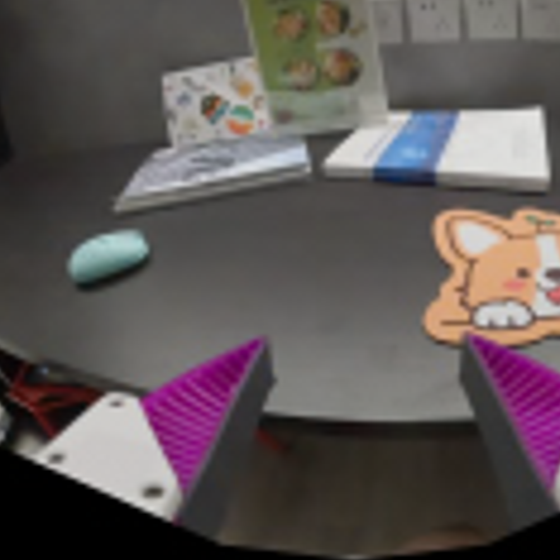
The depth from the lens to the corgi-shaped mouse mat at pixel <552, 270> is 12.6 inches.
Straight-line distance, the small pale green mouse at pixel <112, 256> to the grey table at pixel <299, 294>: 8.8 inches.
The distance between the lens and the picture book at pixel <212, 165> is 25.8 inches.
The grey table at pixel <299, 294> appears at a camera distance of 15.1 inches.
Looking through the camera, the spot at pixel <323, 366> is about 12.2 inches away.
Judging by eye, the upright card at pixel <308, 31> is 23.0 inches from the camera.
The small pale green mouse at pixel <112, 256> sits 17.9 inches from the camera.
